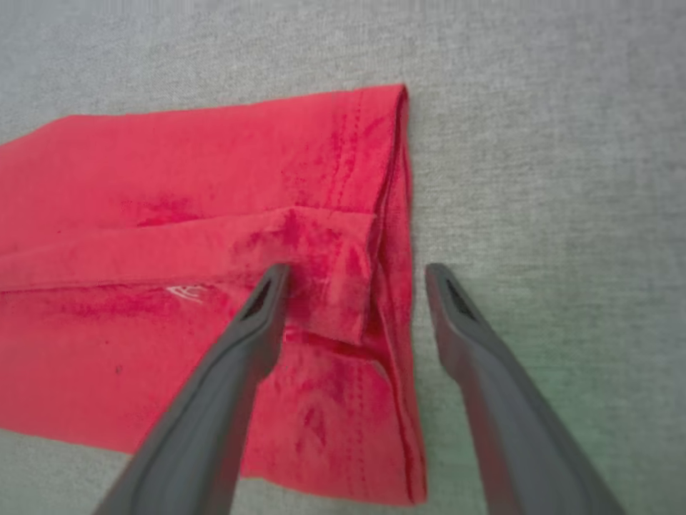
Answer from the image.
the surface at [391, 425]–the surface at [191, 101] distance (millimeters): 148
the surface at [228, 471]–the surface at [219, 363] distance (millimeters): 20
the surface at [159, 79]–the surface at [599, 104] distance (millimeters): 174
